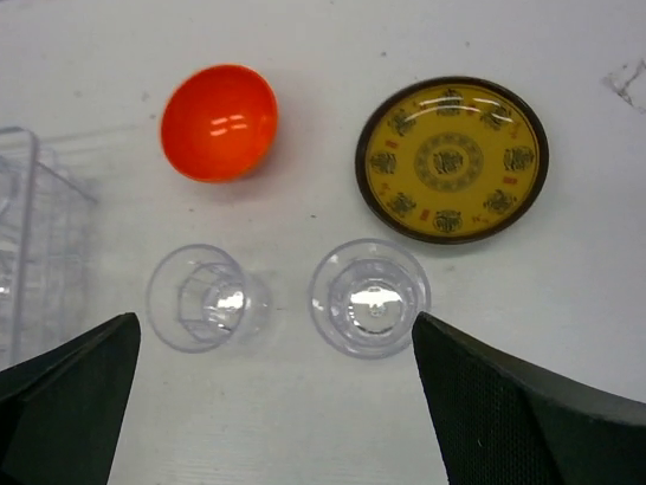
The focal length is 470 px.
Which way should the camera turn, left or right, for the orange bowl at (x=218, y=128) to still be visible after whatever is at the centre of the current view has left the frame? left
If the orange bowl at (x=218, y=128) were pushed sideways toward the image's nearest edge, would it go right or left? left
